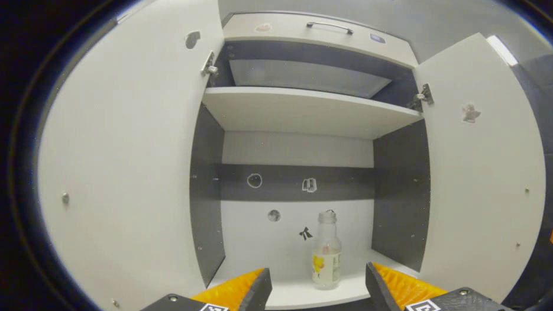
Question: Which of the two, the cabinet seen at (311, 112) or the bottle seen at (326, 250), is further from the camera? Return JSON.
Answer: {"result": "cabinet"}

Question: Which of the two, the spot at pixel (197, 114) or the spot at pixel (317, 149), is further from the camera? Return JSON.
Answer: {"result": "spot at pixel (317, 149)"}

Question: Which of the two, the spot at pixel (431, 135) or the spot at pixel (245, 259), is further from the camera? Return JSON.
Answer: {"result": "spot at pixel (245, 259)"}

